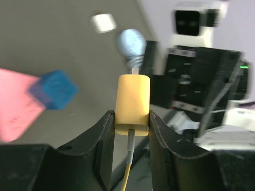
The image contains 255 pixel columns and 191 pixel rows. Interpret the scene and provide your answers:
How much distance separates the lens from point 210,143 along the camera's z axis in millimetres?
504

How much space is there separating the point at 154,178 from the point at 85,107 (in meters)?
0.382

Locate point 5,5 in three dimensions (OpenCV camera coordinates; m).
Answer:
(-0.271, -0.200, 0.386)

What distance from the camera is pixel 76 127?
44.4 cm

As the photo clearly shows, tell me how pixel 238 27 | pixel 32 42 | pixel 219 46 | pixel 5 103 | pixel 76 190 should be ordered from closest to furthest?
pixel 76 190 → pixel 5 103 → pixel 32 42 → pixel 238 27 → pixel 219 46

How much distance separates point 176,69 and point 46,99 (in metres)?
0.244

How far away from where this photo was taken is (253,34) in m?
0.601

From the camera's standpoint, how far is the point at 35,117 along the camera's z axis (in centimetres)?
38.5

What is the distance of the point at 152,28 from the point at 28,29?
51.8 cm

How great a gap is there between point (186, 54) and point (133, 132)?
0.577 ft

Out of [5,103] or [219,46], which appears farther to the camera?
[219,46]

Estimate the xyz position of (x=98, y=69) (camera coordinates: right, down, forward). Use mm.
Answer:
(-86, -78, 525)

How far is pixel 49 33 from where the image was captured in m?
0.442

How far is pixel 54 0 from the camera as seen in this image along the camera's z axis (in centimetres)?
47.1

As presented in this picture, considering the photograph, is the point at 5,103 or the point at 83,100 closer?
the point at 5,103

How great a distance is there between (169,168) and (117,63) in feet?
1.759

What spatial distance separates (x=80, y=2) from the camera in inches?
20.79

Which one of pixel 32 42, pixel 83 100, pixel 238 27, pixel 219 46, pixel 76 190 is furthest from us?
pixel 219 46

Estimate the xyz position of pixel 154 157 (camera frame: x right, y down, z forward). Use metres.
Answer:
(0.018, 0.040, 0.115)

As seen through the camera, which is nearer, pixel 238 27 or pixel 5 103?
pixel 5 103

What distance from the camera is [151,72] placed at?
0.266 meters

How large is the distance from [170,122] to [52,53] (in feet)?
1.684

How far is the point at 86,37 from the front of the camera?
0.517m
